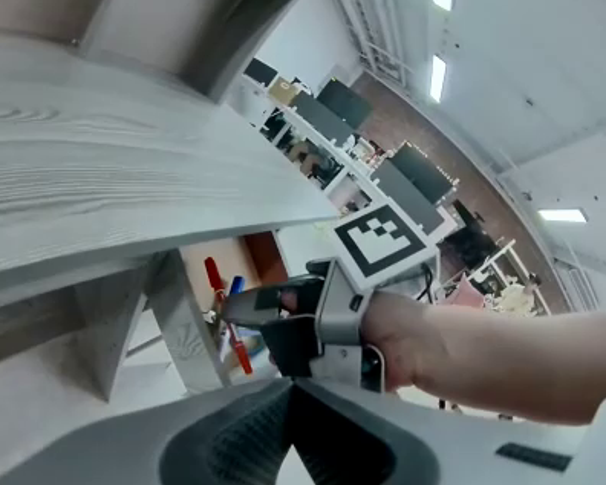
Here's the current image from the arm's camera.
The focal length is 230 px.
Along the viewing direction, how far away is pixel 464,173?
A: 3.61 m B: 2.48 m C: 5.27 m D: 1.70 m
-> A
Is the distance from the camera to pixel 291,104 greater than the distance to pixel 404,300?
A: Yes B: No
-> A
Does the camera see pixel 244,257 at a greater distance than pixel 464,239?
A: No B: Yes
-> A
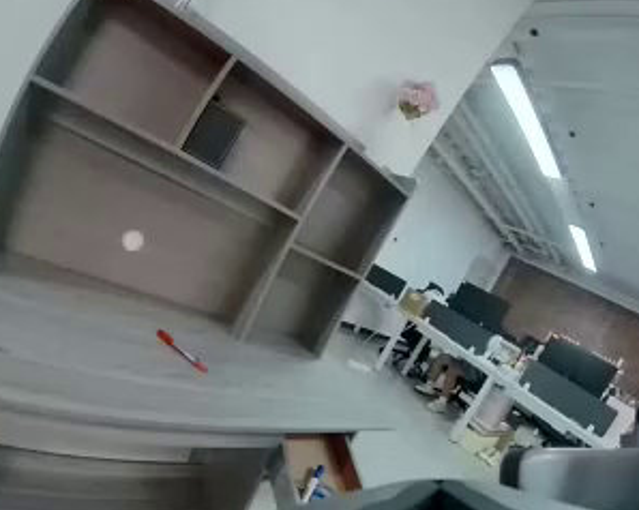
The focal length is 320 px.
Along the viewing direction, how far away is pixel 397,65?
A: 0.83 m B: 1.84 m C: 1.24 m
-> A
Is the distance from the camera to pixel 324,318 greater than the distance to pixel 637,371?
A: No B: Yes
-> A
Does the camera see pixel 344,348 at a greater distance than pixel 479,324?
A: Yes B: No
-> A
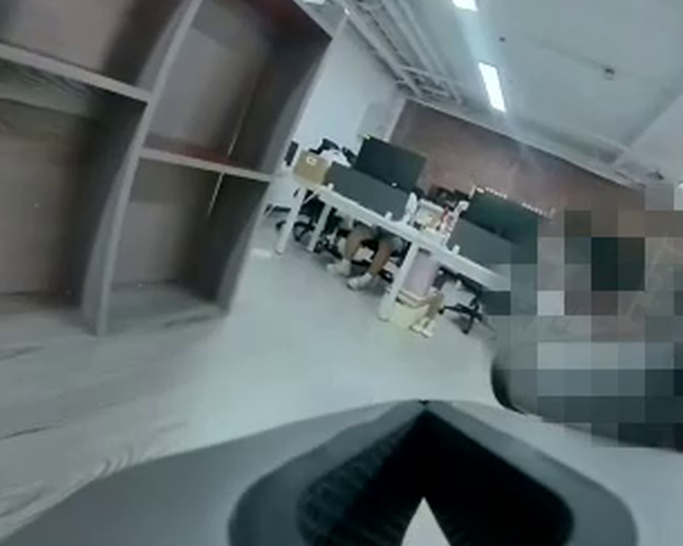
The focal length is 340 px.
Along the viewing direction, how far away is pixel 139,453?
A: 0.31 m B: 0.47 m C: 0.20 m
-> A
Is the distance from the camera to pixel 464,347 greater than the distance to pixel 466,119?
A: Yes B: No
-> B
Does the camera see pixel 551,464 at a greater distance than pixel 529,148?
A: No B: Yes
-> A
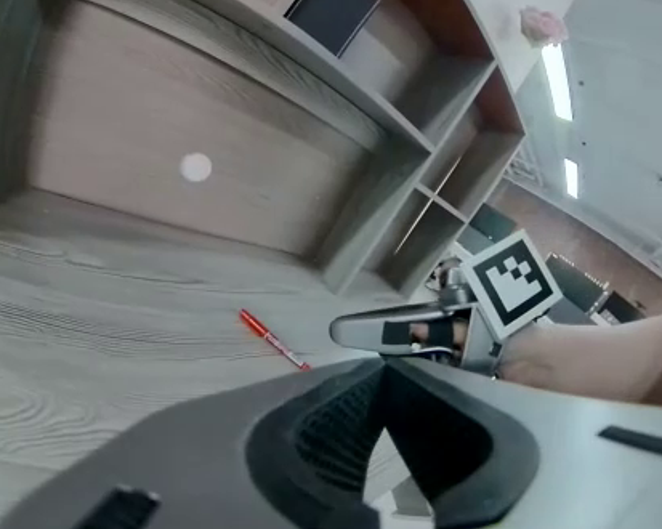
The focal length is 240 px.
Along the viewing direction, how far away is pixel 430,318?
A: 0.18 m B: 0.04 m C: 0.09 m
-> A
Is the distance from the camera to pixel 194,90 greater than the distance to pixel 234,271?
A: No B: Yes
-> A
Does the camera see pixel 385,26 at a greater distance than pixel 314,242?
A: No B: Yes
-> A
